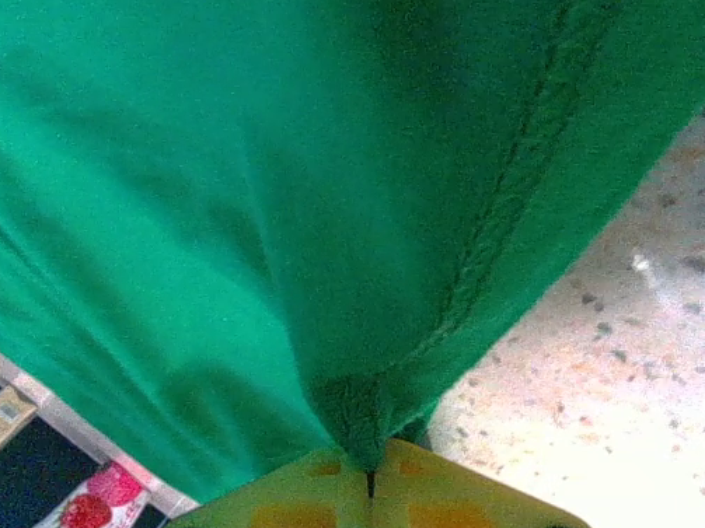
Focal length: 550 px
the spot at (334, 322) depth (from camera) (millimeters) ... 108
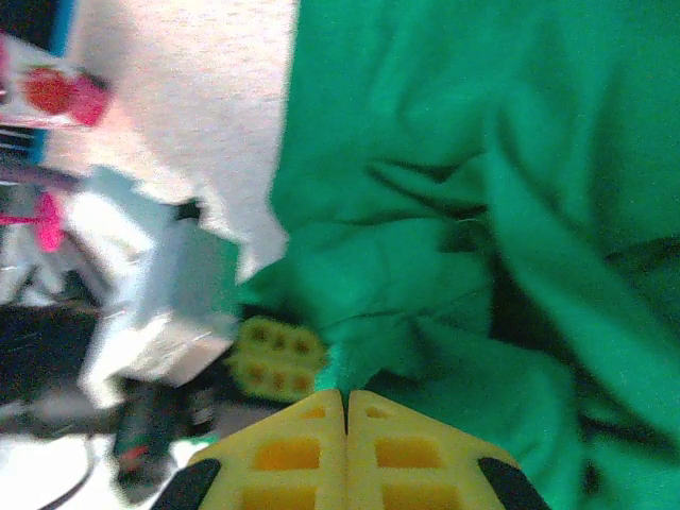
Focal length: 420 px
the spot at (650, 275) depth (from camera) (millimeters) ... 137
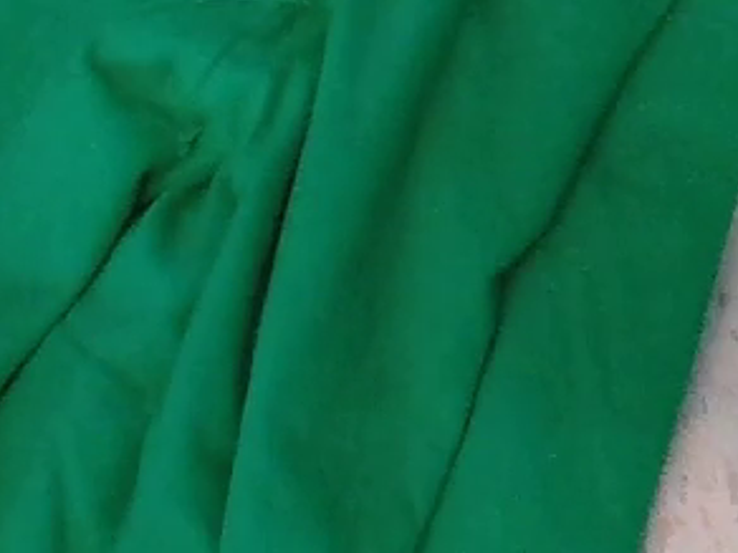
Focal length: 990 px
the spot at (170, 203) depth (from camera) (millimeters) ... 303
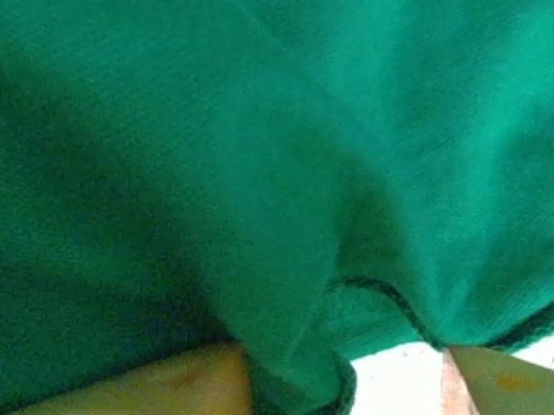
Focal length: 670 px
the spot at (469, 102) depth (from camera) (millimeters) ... 102
